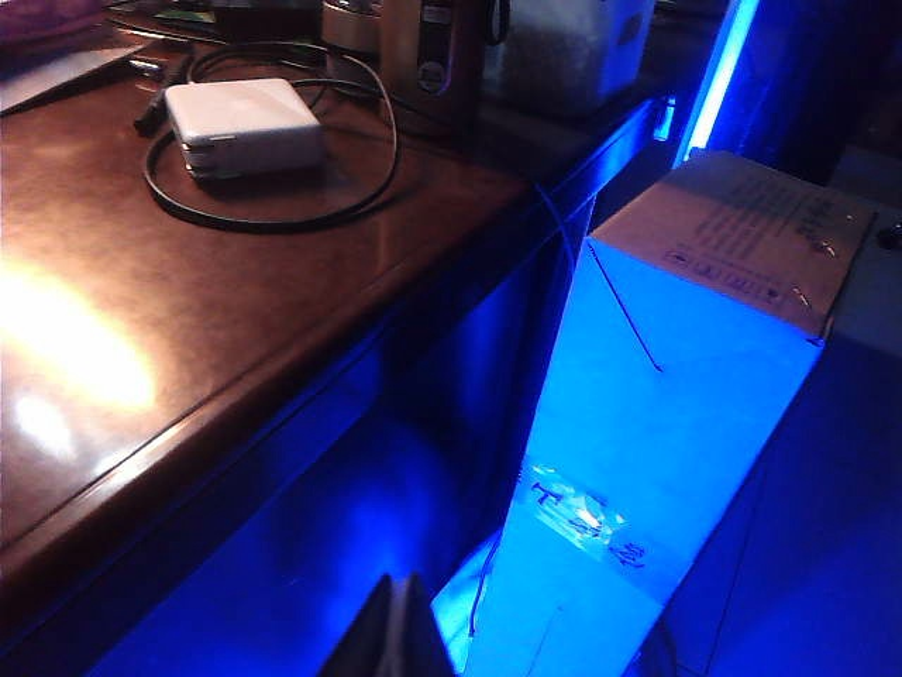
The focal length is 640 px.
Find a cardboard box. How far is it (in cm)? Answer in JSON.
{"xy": [696, 325], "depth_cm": 29.8}
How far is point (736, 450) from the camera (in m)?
0.315
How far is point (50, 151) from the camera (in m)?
0.388
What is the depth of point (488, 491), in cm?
99.1
